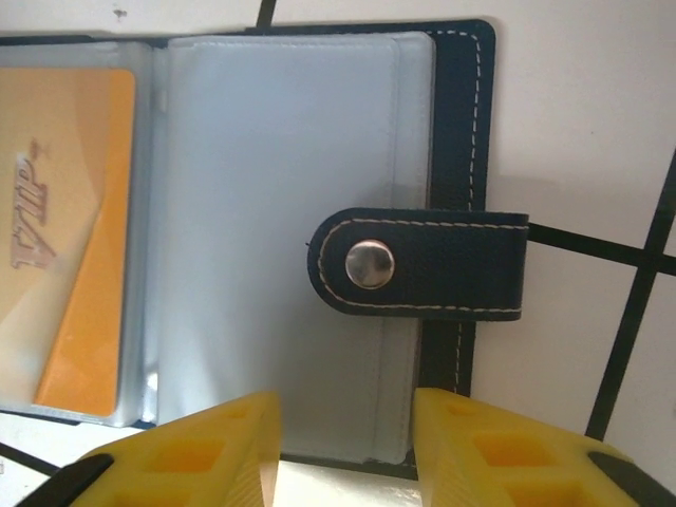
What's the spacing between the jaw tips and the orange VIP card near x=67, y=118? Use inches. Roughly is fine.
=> 4 inches.
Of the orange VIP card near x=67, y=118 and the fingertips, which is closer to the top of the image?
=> The orange VIP card near x=67, y=118.
